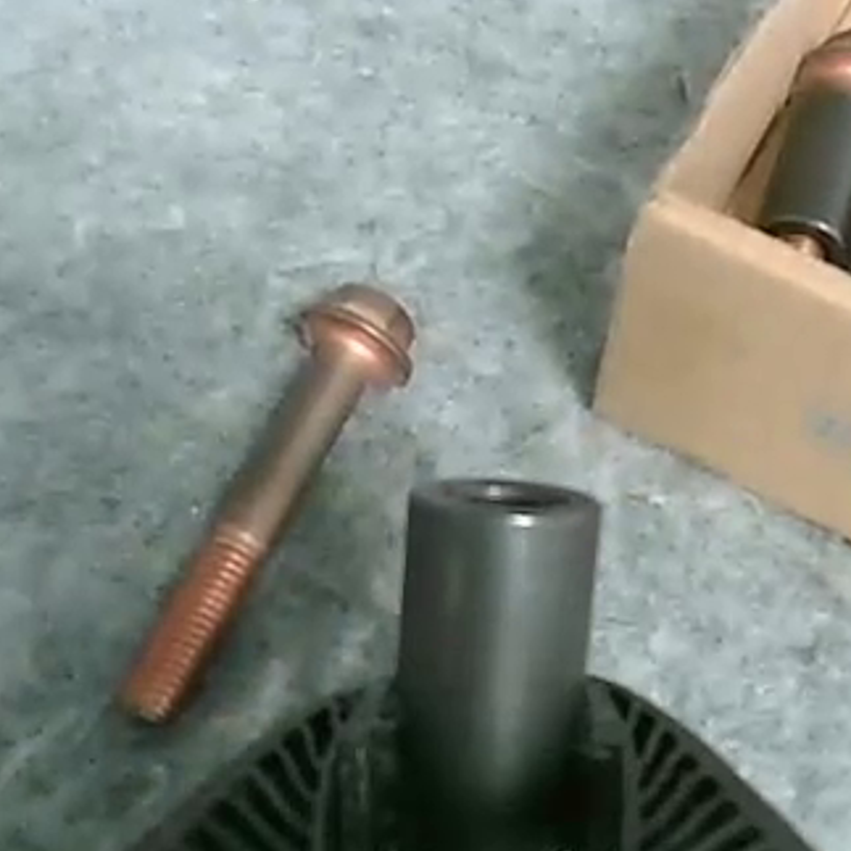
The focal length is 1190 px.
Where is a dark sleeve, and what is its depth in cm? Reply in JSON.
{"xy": [496, 633], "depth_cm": 11.6}
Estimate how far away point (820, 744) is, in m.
0.175
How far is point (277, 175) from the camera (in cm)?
21.7
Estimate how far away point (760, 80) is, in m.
0.194
